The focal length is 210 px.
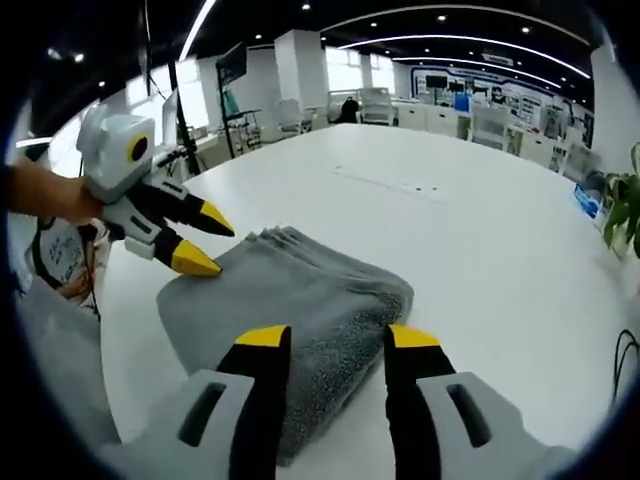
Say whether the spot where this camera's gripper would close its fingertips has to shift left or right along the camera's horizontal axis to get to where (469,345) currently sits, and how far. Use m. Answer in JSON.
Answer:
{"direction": "right", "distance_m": 0.108}

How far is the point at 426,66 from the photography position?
454.0 cm

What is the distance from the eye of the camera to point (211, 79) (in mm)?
3076

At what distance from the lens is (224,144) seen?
6.364 feet

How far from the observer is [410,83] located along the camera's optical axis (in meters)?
5.378

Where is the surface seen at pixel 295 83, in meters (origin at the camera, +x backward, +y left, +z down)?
(-3.427, 0.703, -3.036)

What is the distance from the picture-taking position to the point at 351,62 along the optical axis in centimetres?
441.1

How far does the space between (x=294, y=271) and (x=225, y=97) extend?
2.021 metres

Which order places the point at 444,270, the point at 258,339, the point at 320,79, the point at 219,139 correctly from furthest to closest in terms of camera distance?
the point at 320,79 > the point at 219,139 > the point at 444,270 > the point at 258,339

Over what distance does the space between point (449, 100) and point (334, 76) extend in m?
2.955

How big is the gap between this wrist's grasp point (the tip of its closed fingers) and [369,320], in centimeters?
1.4

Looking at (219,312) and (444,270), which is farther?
(444,270)

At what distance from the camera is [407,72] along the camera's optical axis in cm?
515.6

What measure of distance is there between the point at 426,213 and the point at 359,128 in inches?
30.71

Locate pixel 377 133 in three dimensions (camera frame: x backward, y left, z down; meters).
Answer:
(-0.787, -0.194, -0.415)

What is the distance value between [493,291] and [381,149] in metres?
0.520

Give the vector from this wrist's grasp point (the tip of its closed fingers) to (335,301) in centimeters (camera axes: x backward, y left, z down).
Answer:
(-2.3, 0.8, -0.6)

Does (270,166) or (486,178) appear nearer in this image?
(486,178)

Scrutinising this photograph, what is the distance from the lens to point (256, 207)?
0.373 meters

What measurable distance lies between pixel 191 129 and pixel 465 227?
11.423 feet

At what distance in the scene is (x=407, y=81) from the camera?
5.340 metres

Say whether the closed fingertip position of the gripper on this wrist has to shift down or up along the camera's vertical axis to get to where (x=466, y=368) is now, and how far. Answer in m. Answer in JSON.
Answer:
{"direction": "down", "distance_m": 0.054}

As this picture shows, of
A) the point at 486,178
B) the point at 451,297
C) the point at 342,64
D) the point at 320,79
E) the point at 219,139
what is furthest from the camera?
the point at 342,64

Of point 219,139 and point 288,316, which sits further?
point 219,139

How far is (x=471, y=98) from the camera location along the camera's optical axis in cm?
194.9

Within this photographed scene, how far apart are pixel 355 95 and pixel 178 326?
3194 mm

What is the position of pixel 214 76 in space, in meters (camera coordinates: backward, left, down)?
(-3.089, 2.511, -3.418)
